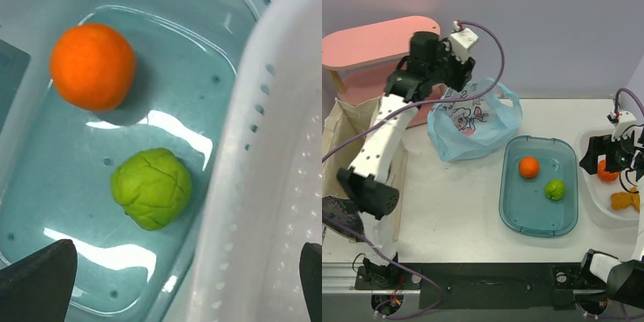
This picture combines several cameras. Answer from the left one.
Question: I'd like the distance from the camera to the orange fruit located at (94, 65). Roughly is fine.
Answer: ~31 centimeters

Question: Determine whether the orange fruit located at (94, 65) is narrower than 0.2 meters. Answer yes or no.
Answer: yes

